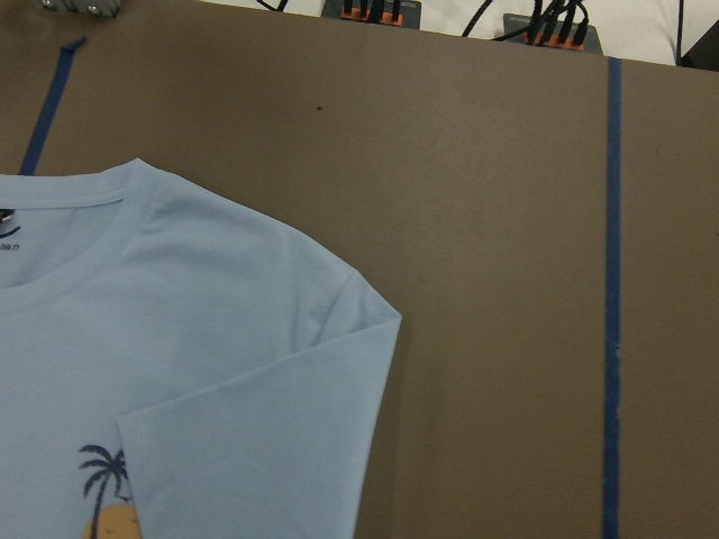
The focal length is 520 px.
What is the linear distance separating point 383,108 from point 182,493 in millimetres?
284

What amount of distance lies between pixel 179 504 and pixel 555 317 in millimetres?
256

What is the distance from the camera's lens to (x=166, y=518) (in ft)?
0.959

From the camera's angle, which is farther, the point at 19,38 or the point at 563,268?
the point at 19,38

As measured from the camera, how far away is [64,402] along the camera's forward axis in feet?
1.010

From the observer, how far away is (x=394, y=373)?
32.3cm

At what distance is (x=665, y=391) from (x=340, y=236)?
0.230 m

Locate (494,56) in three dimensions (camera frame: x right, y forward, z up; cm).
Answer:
(10.2, 39.4, 16.0)

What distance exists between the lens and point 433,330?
0.332 metres

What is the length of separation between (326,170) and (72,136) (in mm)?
176

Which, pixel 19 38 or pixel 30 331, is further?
pixel 19 38

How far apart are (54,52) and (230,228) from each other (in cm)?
19.1

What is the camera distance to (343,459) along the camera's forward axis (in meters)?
0.307

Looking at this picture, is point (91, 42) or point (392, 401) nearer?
point (392, 401)

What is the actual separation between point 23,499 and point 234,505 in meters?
0.119

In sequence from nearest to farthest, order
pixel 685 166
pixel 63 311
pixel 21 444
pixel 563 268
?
pixel 21 444
pixel 63 311
pixel 563 268
pixel 685 166

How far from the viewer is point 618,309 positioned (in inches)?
13.49

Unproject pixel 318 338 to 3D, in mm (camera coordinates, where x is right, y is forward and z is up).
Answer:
(-27, 327, -45)

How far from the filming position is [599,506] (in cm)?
30.7

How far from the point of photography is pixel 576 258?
351 mm

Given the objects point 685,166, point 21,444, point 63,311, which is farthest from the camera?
point 685,166

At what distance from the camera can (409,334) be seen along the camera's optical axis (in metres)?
0.331

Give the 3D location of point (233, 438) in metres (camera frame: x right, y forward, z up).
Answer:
(-0.075, 0.307, -0.101)
